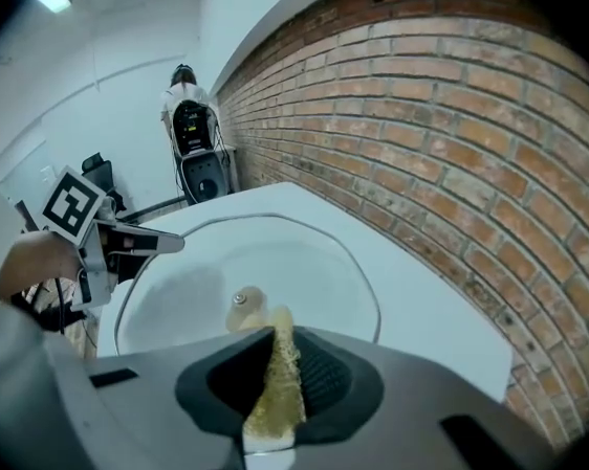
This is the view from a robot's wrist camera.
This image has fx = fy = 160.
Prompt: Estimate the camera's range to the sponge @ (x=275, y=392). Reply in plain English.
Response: Close to 2.9 inches.

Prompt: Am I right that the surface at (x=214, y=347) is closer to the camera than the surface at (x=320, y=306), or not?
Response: Yes

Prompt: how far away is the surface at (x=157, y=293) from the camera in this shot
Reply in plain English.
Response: Depth: 8.0 inches.

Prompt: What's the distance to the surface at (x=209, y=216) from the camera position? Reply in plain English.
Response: Roughly 15.6 inches from the viewpoint.

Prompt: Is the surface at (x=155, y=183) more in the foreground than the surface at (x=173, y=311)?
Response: No

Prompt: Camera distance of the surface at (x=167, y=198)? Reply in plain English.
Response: 76.4 inches from the camera.

